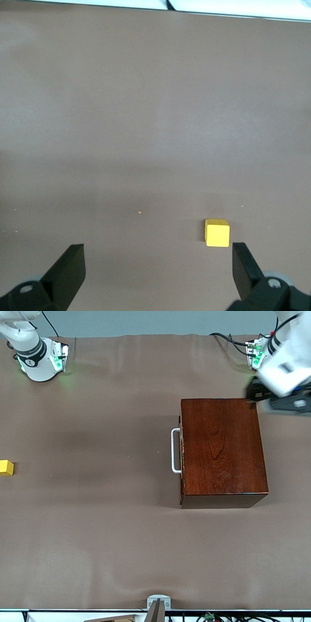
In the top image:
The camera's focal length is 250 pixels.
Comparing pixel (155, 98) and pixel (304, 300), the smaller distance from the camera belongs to pixel (304, 300).
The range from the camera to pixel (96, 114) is 61.7 cm.
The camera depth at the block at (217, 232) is 54.7 cm.
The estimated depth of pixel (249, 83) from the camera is 57.2 cm.
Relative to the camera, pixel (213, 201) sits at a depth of 59.3 cm.
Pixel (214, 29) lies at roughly 57.6 cm from the camera.
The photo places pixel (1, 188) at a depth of 65.2 cm.
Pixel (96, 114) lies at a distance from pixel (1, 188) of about 30.4 cm.
